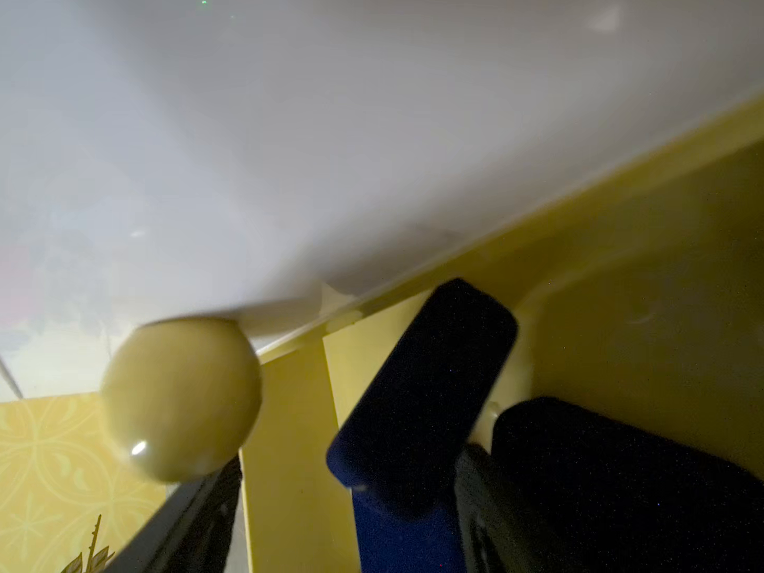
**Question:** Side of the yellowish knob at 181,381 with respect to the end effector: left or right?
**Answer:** Left

